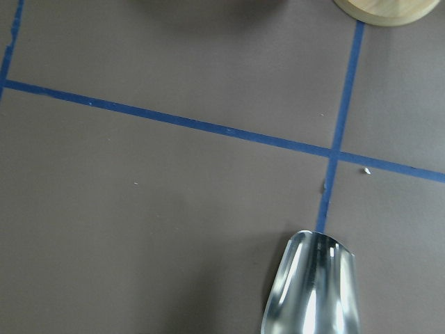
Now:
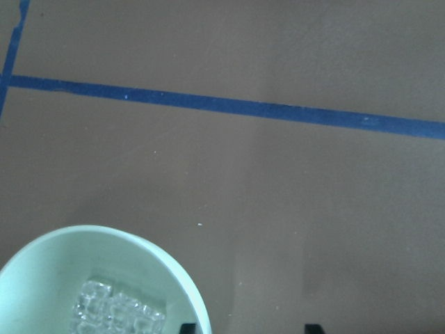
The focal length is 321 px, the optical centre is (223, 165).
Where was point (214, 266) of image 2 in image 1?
[142, 206]
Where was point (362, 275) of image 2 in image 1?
[220, 210]
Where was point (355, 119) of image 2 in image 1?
[223, 129]
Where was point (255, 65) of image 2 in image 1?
[171, 93]
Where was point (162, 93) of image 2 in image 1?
[114, 104]
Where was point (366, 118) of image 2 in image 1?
[228, 130]
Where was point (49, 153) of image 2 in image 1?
[36, 135]
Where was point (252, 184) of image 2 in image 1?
[166, 161]
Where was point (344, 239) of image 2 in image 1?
[212, 192]
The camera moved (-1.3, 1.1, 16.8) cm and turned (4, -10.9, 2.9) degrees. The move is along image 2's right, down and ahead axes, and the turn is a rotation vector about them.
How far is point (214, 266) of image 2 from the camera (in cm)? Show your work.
Same point in image 1: (142, 206)
Lens distortion: small
With the camera's turn undone = (142, 206) rotated by (-4, 10.9, -2.9) degrees = (207, 230)
Disparity in y = 230 - 266 = -36 px
Pixels from centre = 230 - 165 = 65 px
Depth = (focal length × move down - pixels from centre × move ahead) / disparity = (321 × 1.1 - 65 × 16.8) / (-36) = (353.1 - 1092) / (-36) = -738.9 / (-36) = 20.5 cm
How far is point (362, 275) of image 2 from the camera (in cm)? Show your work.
Same point in image 1: (220, 210)
Lens distortion: small
With the camera's turn undone = (220, 210) rotated by (-4, 10.9, -2.9) degrees = (285, 233)
Disparity in x = 285 - 362 = -77 px
Pixels from centre = 285 - 223 = 62 px
Depth = (focal length × move right - pixels from centre × move ahead) / disparity = (321 × (-1.3) - 62 × 16.8) / (-77) = (-417.3 - 1041.6) / (-77) = -1458.9 / (-77) = 18.9 cm
